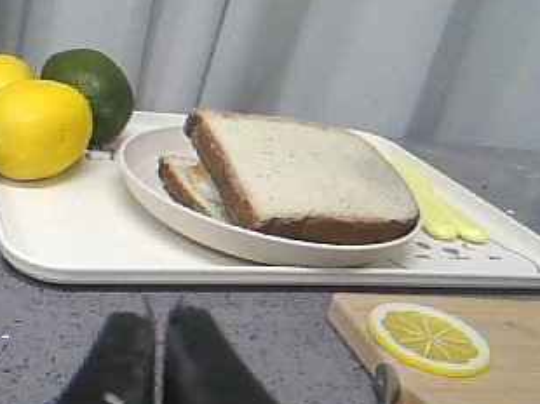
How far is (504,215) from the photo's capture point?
658 millimetres

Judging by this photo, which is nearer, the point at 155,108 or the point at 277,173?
the point at 277,173

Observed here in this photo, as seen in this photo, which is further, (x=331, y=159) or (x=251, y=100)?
(x=251, y=100)

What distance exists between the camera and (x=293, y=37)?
2.733ft

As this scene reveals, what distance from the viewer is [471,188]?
0.74m

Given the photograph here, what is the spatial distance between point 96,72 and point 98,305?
0.23 m

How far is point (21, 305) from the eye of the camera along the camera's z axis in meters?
0.40

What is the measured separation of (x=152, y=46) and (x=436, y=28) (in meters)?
0.28

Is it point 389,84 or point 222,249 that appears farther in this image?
point 389,84

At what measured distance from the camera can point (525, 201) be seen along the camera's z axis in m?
0.75

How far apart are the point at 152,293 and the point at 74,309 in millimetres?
49

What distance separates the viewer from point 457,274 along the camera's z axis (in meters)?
0.55

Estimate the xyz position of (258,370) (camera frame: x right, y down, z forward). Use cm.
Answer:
(-0.6, 8.0, 41.2)

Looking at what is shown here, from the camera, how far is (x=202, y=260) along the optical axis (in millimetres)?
498

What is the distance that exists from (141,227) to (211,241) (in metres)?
0.05

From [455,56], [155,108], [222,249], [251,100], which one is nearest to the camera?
[222,249]

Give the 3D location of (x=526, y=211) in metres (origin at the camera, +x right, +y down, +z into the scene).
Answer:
(0.204, 0.007, 0.726)

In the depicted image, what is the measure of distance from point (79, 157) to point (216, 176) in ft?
0.34

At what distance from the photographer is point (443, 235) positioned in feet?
2.03

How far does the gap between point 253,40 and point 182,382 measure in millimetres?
692

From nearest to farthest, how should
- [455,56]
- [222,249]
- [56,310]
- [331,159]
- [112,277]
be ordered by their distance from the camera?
1. [56,310]
2. [112,277]
3. [222,249]
4. [331,159]
5. [455,56]

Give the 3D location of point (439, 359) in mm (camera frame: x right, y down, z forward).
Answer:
(79, 75, 426)

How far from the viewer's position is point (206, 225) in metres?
0.48
